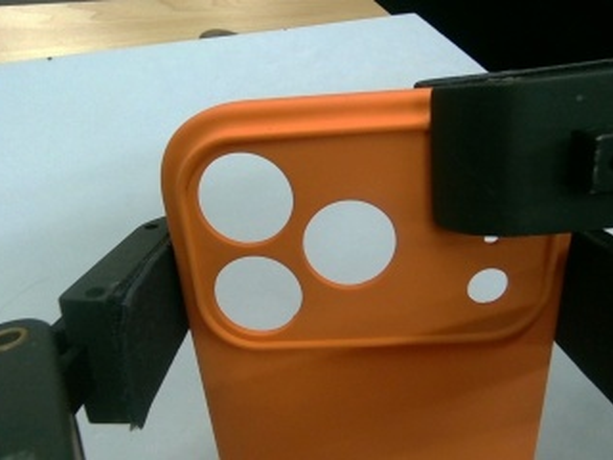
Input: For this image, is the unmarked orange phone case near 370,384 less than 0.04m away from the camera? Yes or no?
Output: No.
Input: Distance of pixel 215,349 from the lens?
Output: Estimated at 8.6cm.
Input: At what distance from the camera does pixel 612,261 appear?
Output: About 6.7cm from the camera.
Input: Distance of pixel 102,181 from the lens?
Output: 23.6cm, roughly.
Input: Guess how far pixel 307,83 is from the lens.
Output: Depth: 34.5cm.
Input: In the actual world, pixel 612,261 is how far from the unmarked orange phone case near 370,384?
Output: They're about 4.9cm apart.
